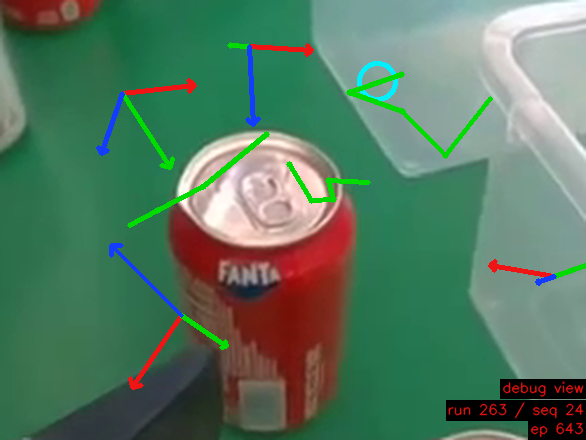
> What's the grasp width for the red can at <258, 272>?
about 5.9 cm
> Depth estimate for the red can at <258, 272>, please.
about 24.6 cm
